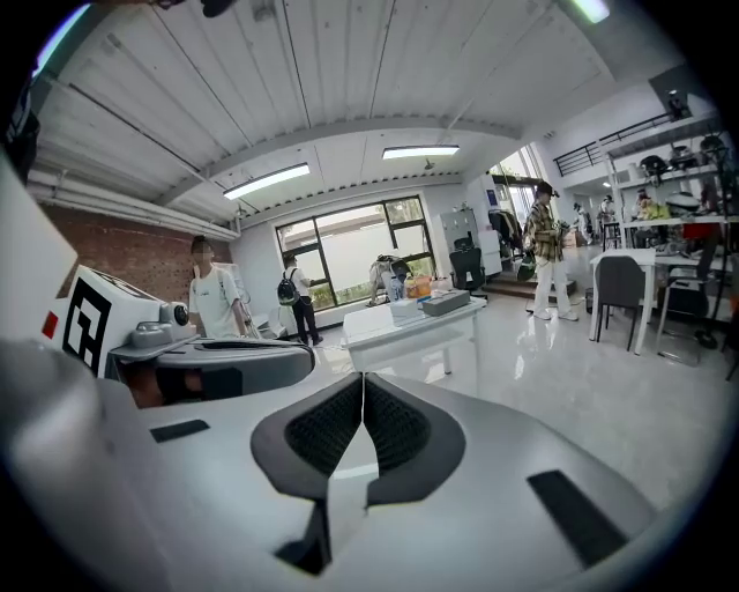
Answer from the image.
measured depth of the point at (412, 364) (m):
1.74
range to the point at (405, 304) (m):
0.99
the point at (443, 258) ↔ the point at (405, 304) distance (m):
3.24
